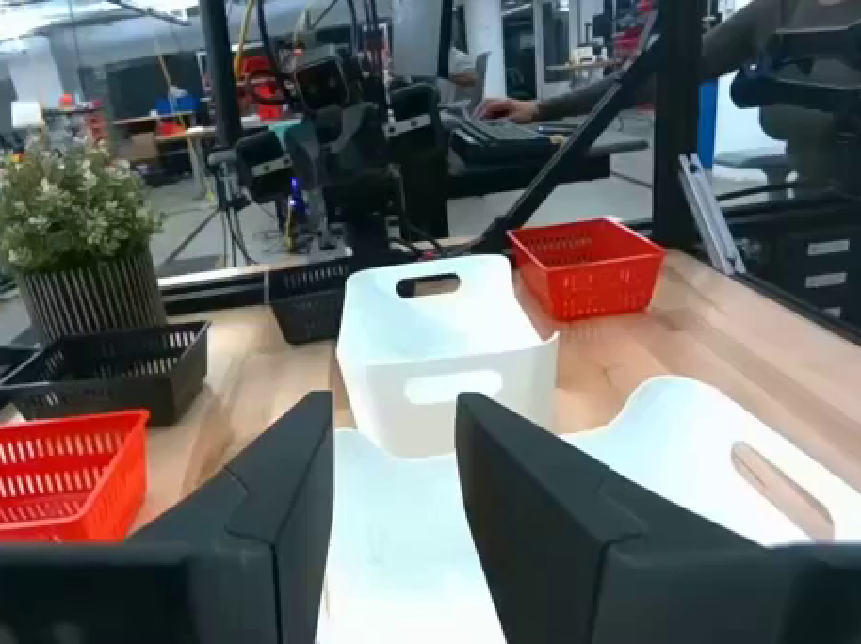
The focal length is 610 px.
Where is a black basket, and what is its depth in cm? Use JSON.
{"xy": [132, 354], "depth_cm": 63.1}
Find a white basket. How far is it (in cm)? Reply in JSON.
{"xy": [413, 330], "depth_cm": 50.2}
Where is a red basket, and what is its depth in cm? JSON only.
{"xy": [40, 481], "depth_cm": 46.8}
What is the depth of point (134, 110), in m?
4.339
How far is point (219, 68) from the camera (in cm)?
94.3
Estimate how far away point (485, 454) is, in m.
0.088
